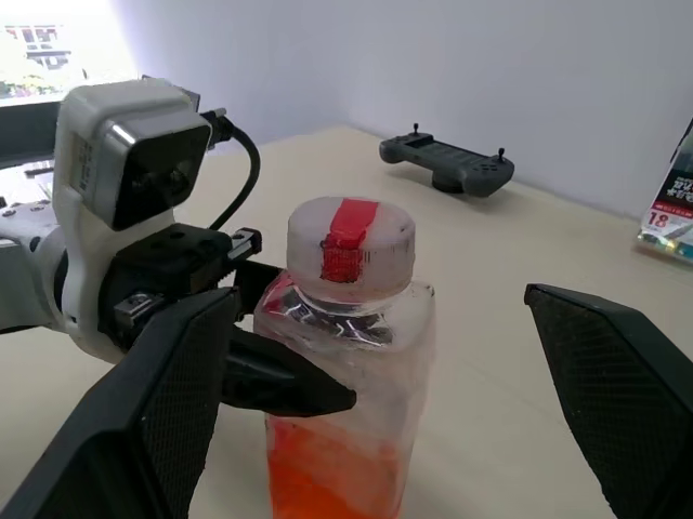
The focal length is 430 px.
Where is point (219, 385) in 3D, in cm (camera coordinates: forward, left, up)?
(8.7, 2.5, -2.6)

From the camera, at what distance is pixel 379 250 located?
11.0 cm

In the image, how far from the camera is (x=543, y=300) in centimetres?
9.7

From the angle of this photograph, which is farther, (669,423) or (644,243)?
(644,243)

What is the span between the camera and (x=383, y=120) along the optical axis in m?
0.82

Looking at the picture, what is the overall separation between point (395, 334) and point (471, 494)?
0.646 ft

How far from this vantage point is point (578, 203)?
606mm

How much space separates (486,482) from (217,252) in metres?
0.22

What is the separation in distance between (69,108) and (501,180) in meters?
0.54

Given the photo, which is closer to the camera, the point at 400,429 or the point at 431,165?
the point at 400,429

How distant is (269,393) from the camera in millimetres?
125

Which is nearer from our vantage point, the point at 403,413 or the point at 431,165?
the point at 403,413

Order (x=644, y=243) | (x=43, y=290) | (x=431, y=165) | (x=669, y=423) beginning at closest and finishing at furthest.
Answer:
(x=669, y=423) < (x=43, y=290) < (x=644, y=243) < (x=431, y=165)

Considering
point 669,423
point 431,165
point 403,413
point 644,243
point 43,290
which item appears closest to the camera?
point 669,423

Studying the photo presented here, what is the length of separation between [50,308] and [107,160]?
3.92 inches

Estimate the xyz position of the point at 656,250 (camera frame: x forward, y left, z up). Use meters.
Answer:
(0.504, -0.378, 0.010)

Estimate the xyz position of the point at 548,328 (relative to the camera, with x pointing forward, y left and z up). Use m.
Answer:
(0.094, -0.046, -0.015)

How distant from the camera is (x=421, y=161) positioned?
625 mm

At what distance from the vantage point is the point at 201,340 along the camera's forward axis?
0.259 feet

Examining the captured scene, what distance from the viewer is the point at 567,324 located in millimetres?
86

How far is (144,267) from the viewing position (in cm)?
15.8

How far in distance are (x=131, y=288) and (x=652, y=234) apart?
1.775ft

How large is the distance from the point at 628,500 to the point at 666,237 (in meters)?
0.52
